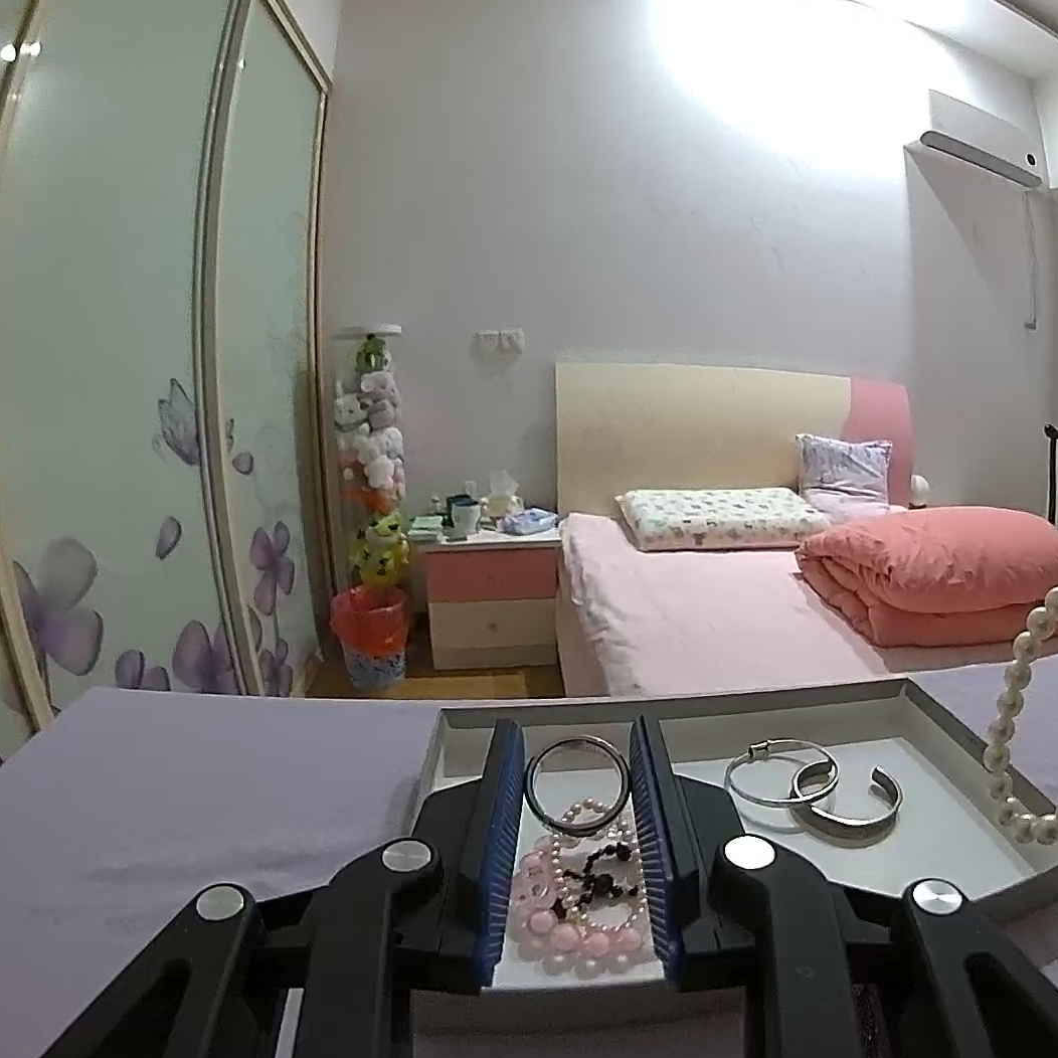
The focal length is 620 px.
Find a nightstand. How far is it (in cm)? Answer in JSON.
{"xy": [491, 587], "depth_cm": 201.3}
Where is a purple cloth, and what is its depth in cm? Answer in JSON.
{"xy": [139, 801], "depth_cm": 29.7}
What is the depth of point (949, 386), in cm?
231.7
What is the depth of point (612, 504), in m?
2.25
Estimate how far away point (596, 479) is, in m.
2.22
